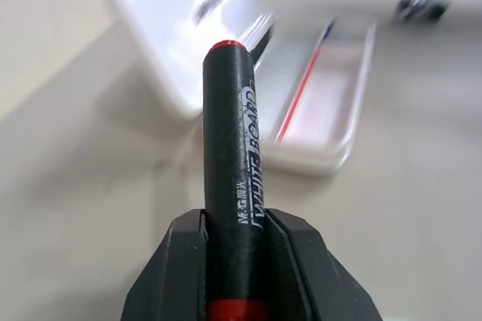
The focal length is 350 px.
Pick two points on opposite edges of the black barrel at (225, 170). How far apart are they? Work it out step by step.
Physical span ~ 1.6 cm
Opposite edges: (204, 171), (260, 170)
Span in pixels = sqrt((260 - 204)**2 + (171 - 170)**2) = 56 px
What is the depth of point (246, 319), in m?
0.077
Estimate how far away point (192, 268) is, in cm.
6.6
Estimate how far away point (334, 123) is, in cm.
22.0
